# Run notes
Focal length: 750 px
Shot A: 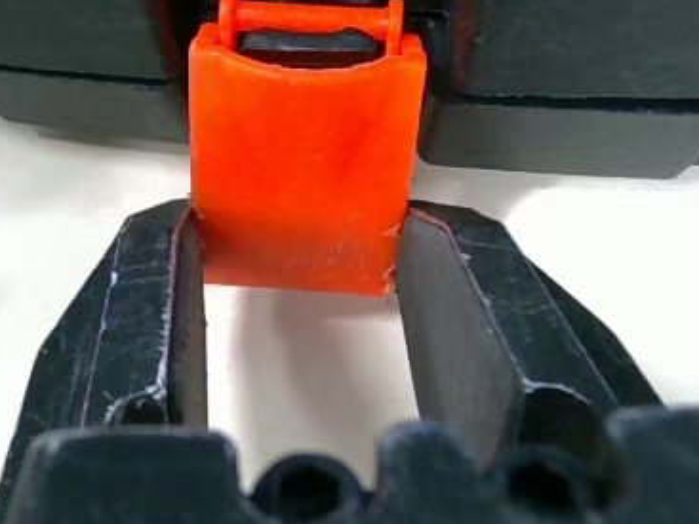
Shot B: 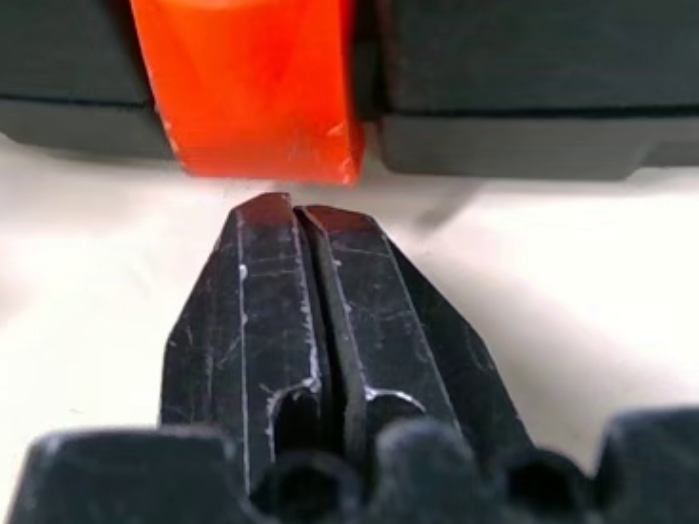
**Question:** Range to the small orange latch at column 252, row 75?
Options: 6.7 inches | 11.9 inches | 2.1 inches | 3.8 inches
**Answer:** 3.8 inches

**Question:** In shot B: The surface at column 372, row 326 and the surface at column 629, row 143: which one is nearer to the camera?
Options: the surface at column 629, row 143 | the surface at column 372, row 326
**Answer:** the surface at column 372, row 326

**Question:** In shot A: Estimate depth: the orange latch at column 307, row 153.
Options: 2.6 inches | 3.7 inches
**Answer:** 3.7 inches

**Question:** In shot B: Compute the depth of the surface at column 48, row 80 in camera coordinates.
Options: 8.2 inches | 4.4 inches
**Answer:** 4.4 inches

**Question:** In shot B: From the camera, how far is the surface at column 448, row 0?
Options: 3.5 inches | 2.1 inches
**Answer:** 3.5 inches

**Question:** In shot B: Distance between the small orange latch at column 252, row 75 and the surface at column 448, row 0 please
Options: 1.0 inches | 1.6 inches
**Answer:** 1.0 inches

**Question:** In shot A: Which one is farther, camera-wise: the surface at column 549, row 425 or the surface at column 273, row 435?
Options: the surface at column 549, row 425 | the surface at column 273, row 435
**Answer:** the surface at column 273, row 435

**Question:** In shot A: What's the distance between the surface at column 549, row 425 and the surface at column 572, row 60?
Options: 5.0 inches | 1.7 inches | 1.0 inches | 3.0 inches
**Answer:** 1.7 inches

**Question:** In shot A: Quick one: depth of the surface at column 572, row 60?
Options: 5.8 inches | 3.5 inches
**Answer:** 3.5 inches

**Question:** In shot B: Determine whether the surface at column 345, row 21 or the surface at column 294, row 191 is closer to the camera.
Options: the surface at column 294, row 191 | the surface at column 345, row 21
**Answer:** the surface at column 345, row 21

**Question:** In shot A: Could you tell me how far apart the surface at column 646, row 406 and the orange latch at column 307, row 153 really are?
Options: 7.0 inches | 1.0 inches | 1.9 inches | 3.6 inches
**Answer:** 1.9 inches

